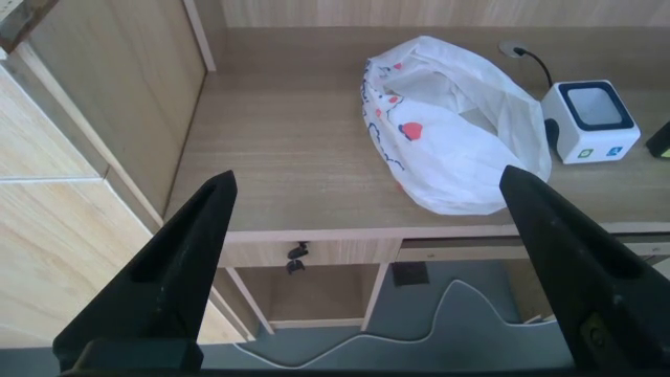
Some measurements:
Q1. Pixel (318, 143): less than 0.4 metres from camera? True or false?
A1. false

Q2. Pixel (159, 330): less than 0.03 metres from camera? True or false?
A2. false

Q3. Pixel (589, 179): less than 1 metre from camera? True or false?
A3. true

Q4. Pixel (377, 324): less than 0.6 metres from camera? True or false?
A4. false

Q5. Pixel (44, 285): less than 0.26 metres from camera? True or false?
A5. false

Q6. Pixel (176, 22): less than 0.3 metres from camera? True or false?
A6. false

